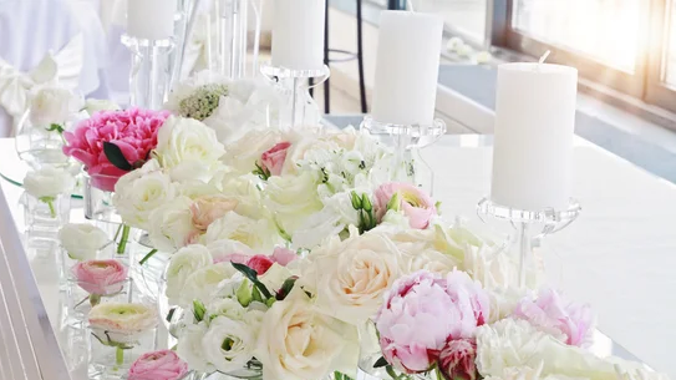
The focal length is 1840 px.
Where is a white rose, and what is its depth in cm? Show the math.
Position in the image: (303, 344)
Opposite edges: (257, 349), (356, 338)
Span in pixels = √((356 − 257)² + (349 − 338)²) = 100 px
True span ≈ 7.7 cm
Distance = focal length × true span / span in pixels = 1840 × 7.7 / 100 = 141.7 cm
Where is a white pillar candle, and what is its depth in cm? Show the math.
Position in the image: (534, 135)
Opposite edges: (529, 209), (538, 64)
Span in pixels = √((538 − 529)² + (209 − 64)²) = 145 px
True span ≈ 12.4 cm
Distance = focal length × true span / span in pixels = 1840 × 12.4 / 145 = 157.4 cm
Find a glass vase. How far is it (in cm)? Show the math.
Position in the image: (116, 353)
Opposite edges: (87, 365), (156, 334)
Span in pixels = √((156 − 87)² + (365 − 334)²) = 76 px
True span ≈ 7.6 cm
Distance = focal length × true span / span in pixels = 1840 × 7.6 / 76 = 184.0 cm
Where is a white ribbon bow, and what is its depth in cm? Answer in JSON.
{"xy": [9, 79], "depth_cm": 382.3}
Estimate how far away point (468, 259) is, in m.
1.416
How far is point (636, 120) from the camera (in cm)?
421.6
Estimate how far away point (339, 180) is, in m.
1.616
